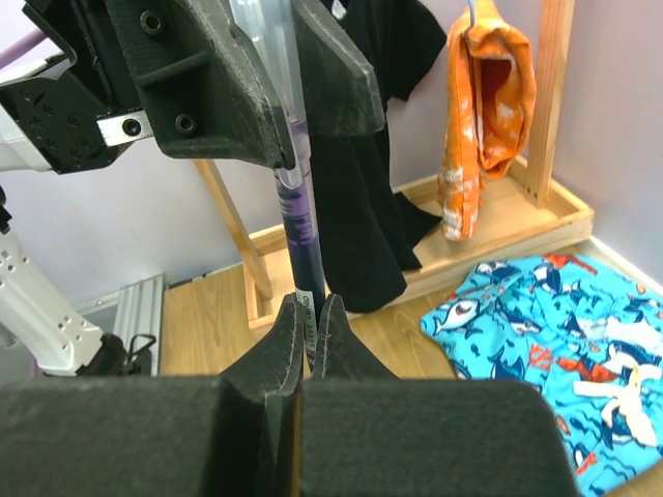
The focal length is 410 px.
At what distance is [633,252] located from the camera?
60.4 cm

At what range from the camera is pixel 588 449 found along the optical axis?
0.414 m

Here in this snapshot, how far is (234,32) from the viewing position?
0.094 metres

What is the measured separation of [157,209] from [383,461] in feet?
2.615

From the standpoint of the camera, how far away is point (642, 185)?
55.1 cm

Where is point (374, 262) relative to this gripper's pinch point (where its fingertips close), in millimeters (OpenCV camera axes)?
(55, -5, 349)

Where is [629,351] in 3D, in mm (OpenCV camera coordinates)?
(338, 116, 461)

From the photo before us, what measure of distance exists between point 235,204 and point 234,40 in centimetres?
71.0

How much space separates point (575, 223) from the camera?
634 mm

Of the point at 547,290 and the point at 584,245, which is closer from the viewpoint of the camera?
the point at 547,290

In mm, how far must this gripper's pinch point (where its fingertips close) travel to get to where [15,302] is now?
422

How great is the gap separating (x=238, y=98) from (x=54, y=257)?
833mm

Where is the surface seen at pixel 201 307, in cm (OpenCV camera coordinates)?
(-24.5, 10.4, 74.8)

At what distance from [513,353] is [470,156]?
0.254 metres

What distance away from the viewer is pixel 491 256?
63.3 cm

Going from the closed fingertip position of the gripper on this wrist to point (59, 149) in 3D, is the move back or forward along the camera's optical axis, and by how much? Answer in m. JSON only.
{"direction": "forward", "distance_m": 0.090}

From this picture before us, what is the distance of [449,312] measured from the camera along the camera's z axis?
57.3 cm

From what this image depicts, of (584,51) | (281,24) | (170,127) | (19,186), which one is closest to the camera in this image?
(281,24)

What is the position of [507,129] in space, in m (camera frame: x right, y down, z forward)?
(0.234, -0.164, 0.548)

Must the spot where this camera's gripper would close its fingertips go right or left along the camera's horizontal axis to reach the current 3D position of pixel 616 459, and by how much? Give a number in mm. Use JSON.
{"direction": "right", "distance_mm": 292}

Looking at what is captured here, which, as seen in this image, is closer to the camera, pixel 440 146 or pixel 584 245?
pixel 584 245

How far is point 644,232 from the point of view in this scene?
572 millimetres

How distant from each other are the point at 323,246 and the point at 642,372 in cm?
38.1

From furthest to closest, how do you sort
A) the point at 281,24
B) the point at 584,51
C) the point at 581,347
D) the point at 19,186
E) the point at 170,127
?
1. the point at 19,186
2. the point at 584,51
3. the point at 581,347
4. the point at 170,127
5. the point at 281,24

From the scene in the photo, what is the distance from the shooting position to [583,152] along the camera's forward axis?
632mm

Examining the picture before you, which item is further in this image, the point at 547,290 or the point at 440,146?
the point at 440,146

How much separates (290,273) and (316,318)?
24.90 inches
